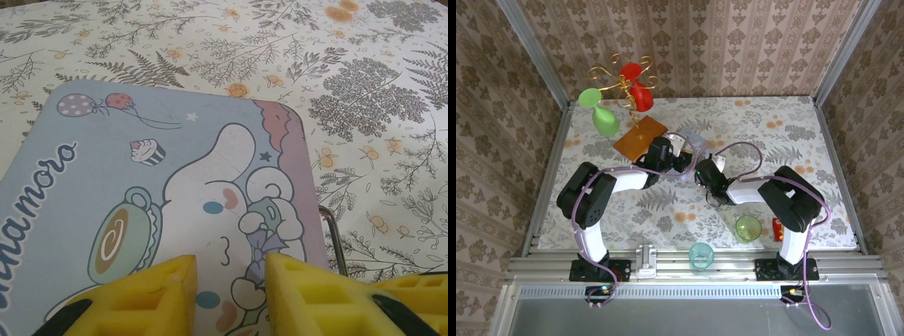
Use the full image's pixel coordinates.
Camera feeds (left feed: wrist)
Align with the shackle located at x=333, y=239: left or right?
Right.
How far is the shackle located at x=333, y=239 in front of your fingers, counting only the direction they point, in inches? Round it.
About 3 in.
